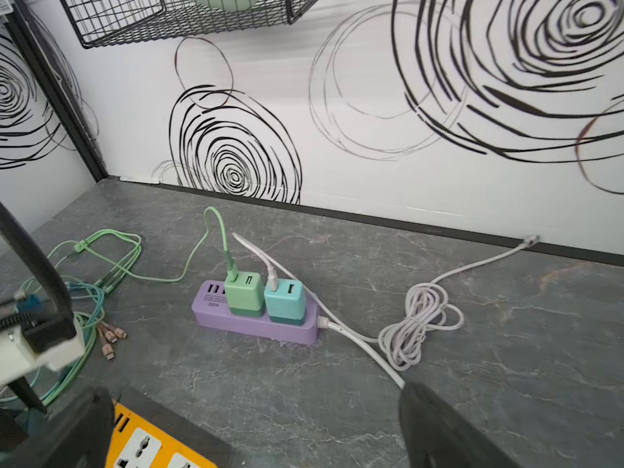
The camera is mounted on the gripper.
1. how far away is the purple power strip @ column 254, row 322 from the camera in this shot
Roughly 36.4 cm from the viewpoint.
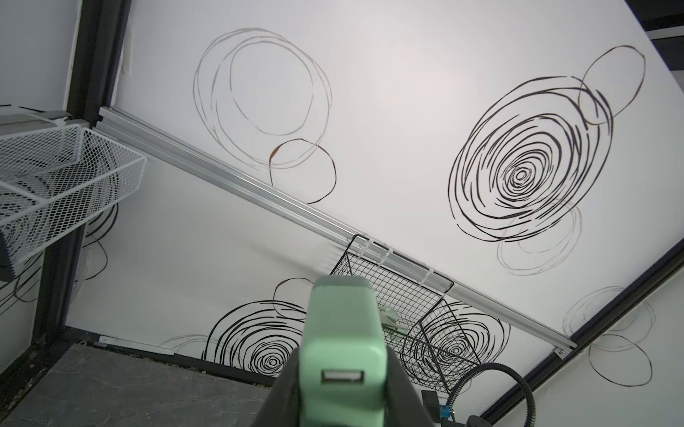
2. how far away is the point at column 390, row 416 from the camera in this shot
Roughly 6.8 cm from the viewpoint.
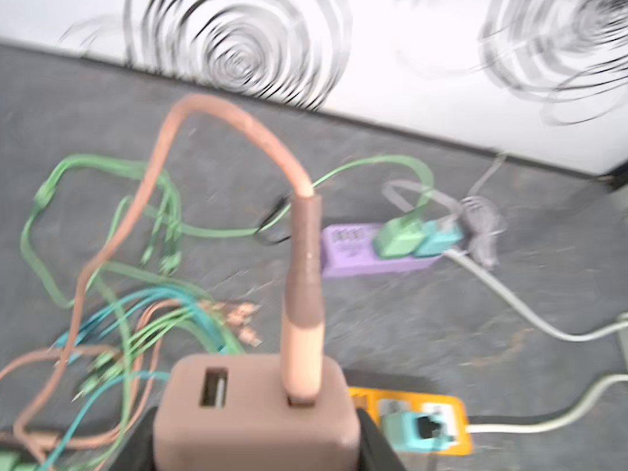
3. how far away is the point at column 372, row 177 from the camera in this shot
Roughly 57.6 cm from the viewpoint.
